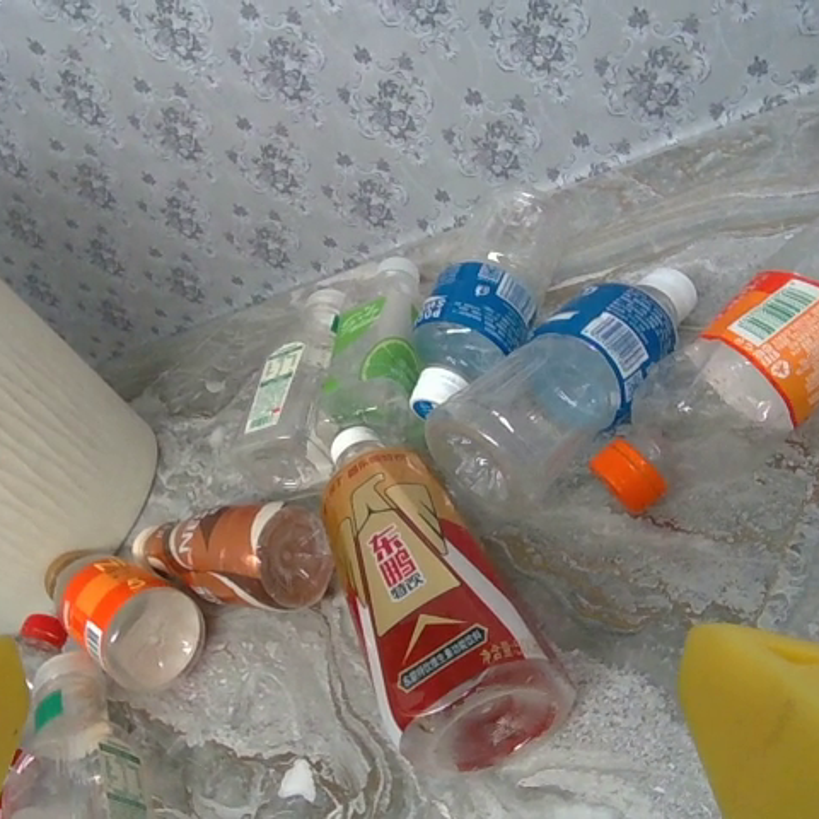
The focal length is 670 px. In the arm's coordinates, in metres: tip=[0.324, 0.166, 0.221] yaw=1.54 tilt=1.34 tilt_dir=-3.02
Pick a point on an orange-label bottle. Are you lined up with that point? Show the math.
Orange-label bottle: at (778, 342)
Going straight down, the gripper lands: below the picture
Offset right in the picture ≈ 0.107 m
Offset up in the picture ≈ 0.163 m
Picture right, in the arm's axes = (cos(yaw), sin(yaw)) = (cos(1.54), sin(1.54)) = (0.031, 1.000)
Picture up, in the arm's axes = (-sin(yaw), cos(yaw)) = (-1.000, 0.031)
Move = offset right · picture right + offset up · picture up = 0.107 · (0.031, 1.000) + 0.163 · (-1.000, 0.031) = (-0.160, 0.112) m
Goal = tip + move = (0.324, 0.166) + (-0.160, 0.112) = (0.164, 0.278) m
Length of the move = √((-0.160)² + 0.112²) = 0.195 m
Lined up (within 0.02 m)? 0.195 ≥ 0.02, so no
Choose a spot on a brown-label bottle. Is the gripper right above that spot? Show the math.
Brown-label bottle: at (243, 555)
Going straight down, the gripper lands: below the picture
Offset right in the picture ≈ -0.149 m
Offset up in the picture ≈ 0.161 m
Picture right, in the arm's axes = (cos(yaw), sin(yaw)) = (cos(1.54), sin(1.54)) = (0.031, 1.000)
Picture up, in the arm's axes = (-sin(yaw), cos(yaw)) = (-1.000, 0.031)
Move = offset right · picture right + offset up · picture up = -0.149 · (0.031, 1.000) + 0.161 · (-1.000, 0.031) = (-0.166, -0.144) m
Goal = tip + move = (0.324, 0.166) + (-0.166, -0.144) = (0.158, 0.022) m
Length of the move = √((-0.166)² + (-0.144)²) = 0.220 m
Lined up (within 0.02 m)? 0.220 ≥ 0.02, so no
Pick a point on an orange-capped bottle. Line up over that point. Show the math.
Orange-capped bottle: at (130, 623)
Going straight down, the gripper lands: below the picture
Offset right in the picture ≈ -0.230 m
Offset up in the picture ≈ 0.151 m
Picture right, in the arm's axes = (cos(yaw), sin(yaw)) = (cos(1.54), sin(1.54)) = (0.031, 1.000)
Picture up, in the arm's axes = (-sin(yaw), cos(yaw)) = (-1.000, 0.031)
Move = offset right · picture right + offset up · picture up = -0.230 · (0.031, 1.000) + 0.151 · (-1.000, 0.031) = (-0.158, -0.225) m
Goal = tip + move = (0.324, 0.166) + (-0.158, -0.225) = (0.166, -0.059) m
Length of the move = √((-0.158)² + (-0.225)²) = 0.275 m
Already lined up (within 0.02 m)? 0.275 ≥ 0.02, so no
